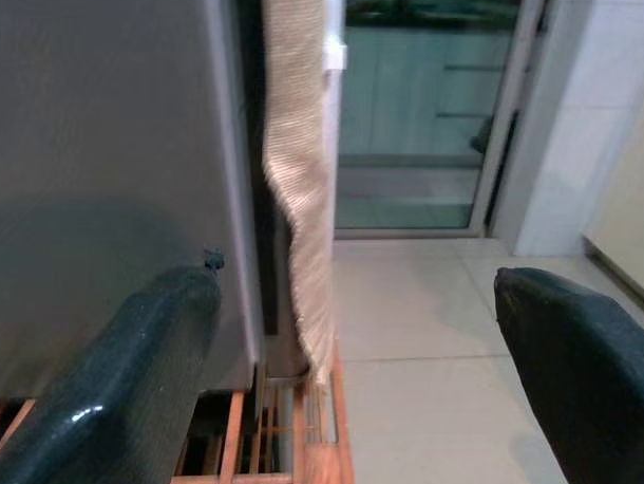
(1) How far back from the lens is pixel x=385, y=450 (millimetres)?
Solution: roughly 880 mm
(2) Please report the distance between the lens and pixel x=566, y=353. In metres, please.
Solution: roughly 0.07 m
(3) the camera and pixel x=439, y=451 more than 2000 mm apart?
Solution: no
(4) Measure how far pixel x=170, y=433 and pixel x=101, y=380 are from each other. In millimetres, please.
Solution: roughly 20 mm
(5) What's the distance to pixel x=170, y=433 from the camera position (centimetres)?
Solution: roughly 7 cm
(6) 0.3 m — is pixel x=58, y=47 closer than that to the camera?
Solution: yes
